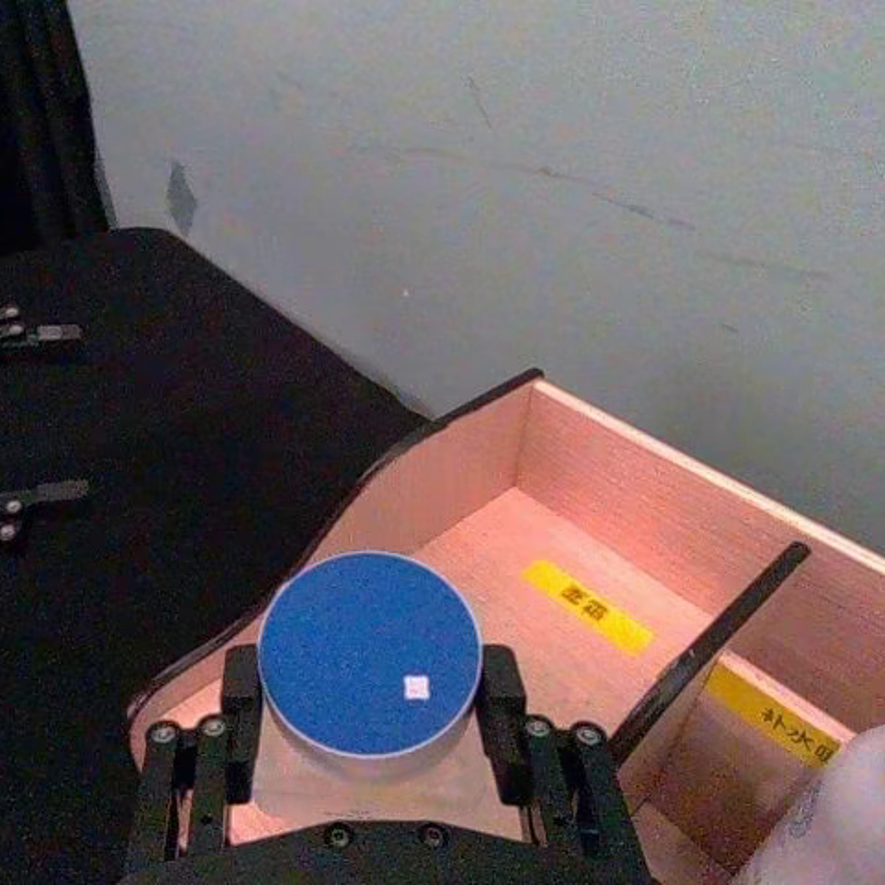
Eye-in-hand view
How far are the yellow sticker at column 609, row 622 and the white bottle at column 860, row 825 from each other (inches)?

about 4.9 inches

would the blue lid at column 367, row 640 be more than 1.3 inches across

yep

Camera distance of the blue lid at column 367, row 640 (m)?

about 0.149 metres

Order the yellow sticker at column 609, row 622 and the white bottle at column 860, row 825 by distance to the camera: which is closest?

the white bottle

